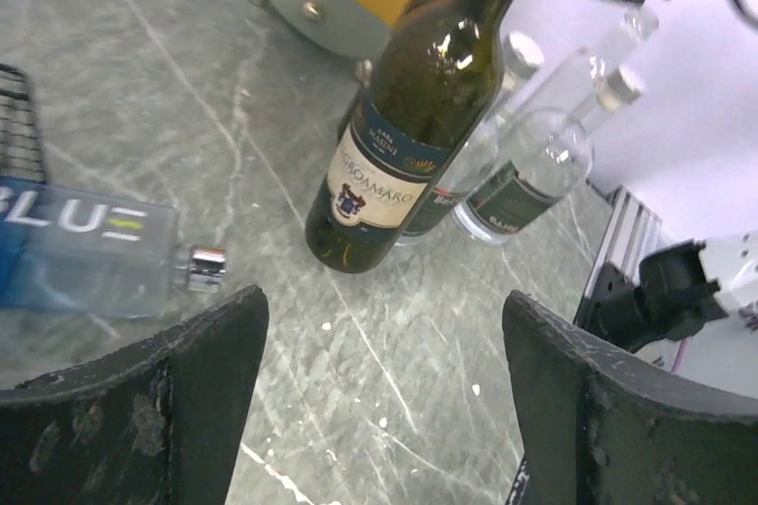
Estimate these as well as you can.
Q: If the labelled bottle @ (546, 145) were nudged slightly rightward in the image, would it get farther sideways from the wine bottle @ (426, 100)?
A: yes
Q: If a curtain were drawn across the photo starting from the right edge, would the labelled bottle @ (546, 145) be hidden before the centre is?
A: yes
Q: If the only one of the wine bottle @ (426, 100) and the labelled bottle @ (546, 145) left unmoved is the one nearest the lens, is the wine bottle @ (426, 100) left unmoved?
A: yes
